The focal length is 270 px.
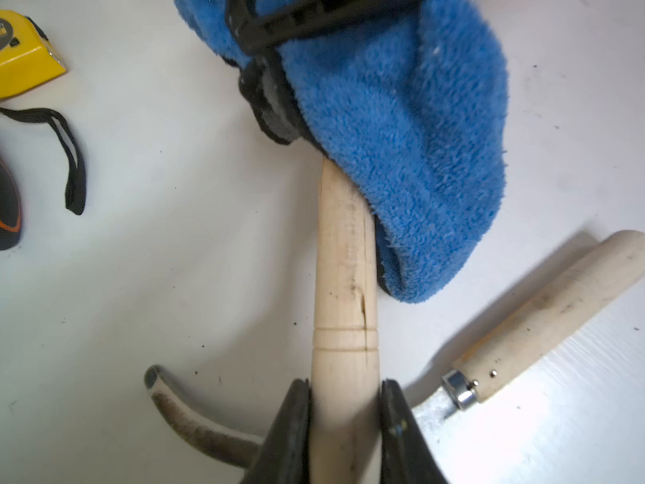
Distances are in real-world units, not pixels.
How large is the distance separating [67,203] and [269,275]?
13.8 centimetres

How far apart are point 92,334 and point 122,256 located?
4.3 cm

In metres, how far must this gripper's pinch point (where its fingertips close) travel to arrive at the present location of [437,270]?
0.06

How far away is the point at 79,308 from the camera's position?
169 mm

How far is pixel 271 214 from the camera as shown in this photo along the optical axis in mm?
179

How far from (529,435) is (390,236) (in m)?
0.13

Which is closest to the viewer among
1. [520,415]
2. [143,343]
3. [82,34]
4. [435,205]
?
[435,205]

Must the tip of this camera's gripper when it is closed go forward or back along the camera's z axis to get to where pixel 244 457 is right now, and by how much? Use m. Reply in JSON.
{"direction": "forward", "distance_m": 0.037}

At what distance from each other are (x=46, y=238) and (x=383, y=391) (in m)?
0.22

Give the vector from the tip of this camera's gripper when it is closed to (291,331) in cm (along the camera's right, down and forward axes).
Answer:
(-2.5, -0.3, 5.9)

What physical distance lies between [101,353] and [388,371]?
0.16 m

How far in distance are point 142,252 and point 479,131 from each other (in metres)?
0.19

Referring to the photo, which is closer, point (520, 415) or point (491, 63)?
point (491, 63)

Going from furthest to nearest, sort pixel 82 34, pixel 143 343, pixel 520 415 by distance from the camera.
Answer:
pixel 82 34 → pixel 143 343 → pixel 520 415

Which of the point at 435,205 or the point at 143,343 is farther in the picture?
the point at 143,343

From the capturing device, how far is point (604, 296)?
4.89 inches

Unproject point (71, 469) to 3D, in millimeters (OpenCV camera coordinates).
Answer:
(-122, 104, 143)

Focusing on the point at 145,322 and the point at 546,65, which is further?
the point at 546,65

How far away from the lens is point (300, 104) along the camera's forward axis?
0.10 m

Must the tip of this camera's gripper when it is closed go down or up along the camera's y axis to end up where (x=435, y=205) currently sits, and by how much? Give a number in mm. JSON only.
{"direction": "up", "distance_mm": 63}

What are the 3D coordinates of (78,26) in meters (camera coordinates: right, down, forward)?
(-0.209, -0.175, 0.252)

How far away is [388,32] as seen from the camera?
0.265 feet

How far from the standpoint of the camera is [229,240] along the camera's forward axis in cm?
17.5

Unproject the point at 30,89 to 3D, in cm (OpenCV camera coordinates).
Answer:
(-22.3, -11.0, 22.8)

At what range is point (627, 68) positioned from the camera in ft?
0.64

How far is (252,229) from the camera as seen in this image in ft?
0.58

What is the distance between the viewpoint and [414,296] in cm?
12.3
